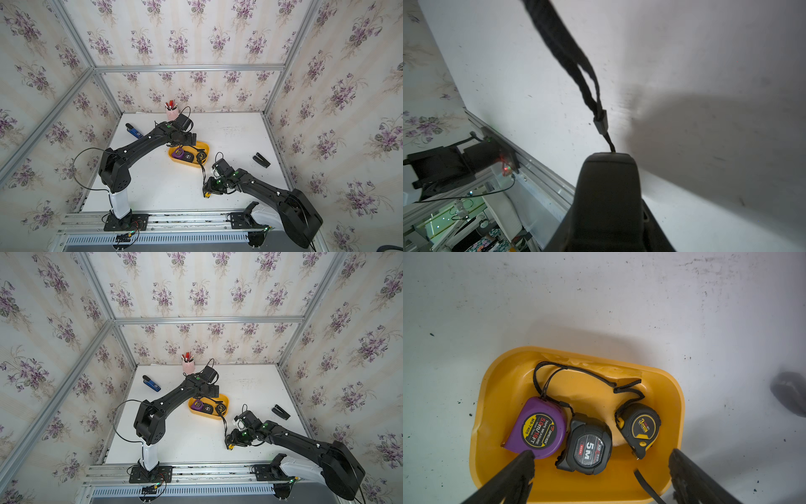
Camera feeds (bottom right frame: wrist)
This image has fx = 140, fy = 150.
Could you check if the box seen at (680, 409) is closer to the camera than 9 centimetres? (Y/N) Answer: N
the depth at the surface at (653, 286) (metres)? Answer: roughly 0.255 metres
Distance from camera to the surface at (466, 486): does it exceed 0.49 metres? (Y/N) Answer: N
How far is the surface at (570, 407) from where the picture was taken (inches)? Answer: roughly 8.5 inches
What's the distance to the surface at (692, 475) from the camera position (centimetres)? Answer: roughly 7.2 centimetres
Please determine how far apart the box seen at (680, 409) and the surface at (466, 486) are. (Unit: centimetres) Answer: roughly 31.3 centimetres
